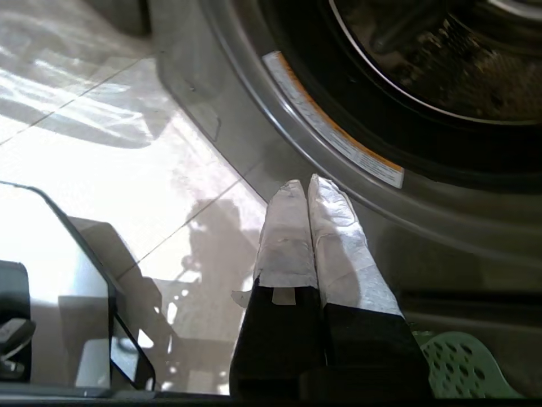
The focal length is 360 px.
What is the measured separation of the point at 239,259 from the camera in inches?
30.09

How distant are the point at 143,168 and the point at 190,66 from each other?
0.248 meters

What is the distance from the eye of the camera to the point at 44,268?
452mm

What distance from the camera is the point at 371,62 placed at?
1.630 ft

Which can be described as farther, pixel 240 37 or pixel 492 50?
pixel 492 50

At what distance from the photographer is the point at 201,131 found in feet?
2.548

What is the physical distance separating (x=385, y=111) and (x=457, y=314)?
34.2cm

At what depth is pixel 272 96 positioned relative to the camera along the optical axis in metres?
0.510

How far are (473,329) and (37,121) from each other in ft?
2.832

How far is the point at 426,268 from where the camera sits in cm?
52.3

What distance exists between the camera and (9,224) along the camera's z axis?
448 millimetres

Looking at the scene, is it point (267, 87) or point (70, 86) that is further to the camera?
point (70, 86)

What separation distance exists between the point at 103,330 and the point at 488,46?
2.659 feet

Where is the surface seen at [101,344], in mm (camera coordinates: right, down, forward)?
(-213, 177, 458)

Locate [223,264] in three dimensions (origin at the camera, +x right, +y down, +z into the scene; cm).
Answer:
(-9.7, 12.6, 75.4)

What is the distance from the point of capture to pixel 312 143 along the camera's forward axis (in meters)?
0.515

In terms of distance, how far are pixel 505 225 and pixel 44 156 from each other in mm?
781

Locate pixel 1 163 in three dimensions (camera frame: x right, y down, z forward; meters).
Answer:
(-0.514, -0.077, 0.696)

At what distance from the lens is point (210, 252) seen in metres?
0.754

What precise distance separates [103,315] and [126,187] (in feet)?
1.093
